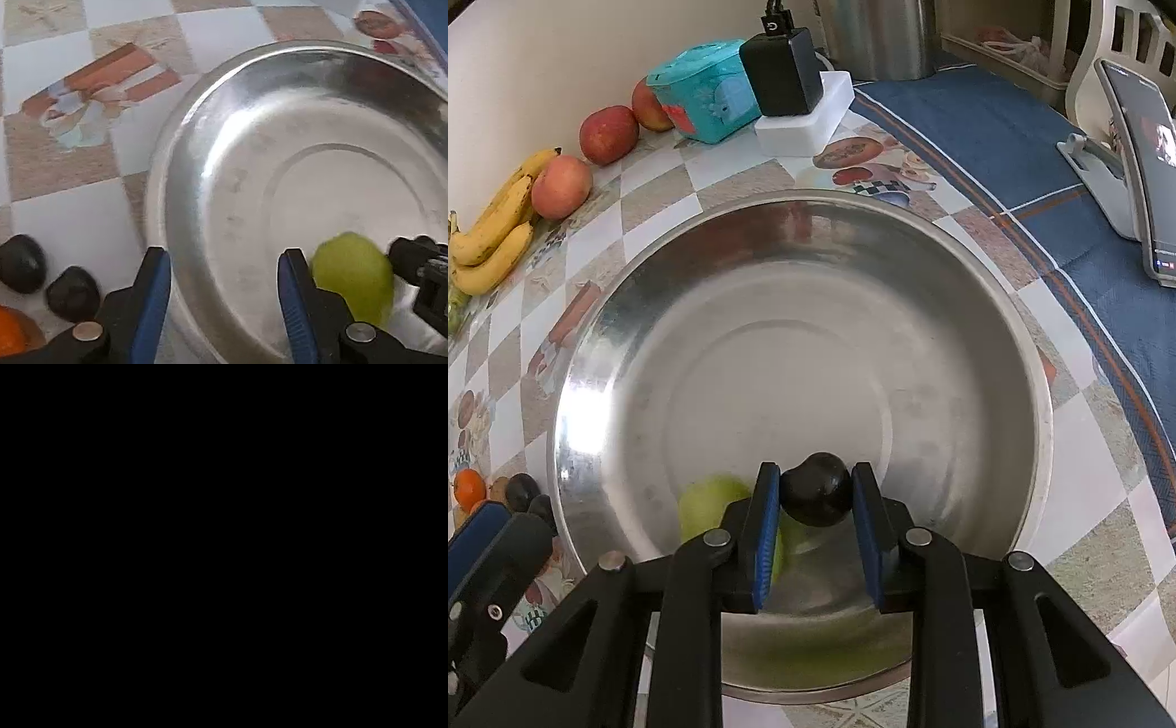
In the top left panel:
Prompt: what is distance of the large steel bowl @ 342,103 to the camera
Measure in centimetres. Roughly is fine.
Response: 26 cm

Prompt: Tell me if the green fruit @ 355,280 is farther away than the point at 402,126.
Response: no

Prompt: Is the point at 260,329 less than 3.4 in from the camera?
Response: no

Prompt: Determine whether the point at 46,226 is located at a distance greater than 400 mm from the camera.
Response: no

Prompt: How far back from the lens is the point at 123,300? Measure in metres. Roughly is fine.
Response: 0.09 m

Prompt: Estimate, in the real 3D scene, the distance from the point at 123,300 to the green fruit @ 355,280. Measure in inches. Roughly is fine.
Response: 5 in

